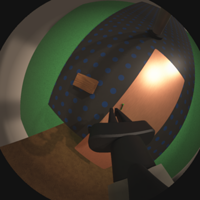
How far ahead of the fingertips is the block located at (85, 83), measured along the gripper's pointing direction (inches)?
The block located at (85, 83): 3.2 inches.

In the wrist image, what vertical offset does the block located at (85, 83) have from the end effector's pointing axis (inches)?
Roughly 2.7 inches up.

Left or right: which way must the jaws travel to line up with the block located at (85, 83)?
The answer is left.

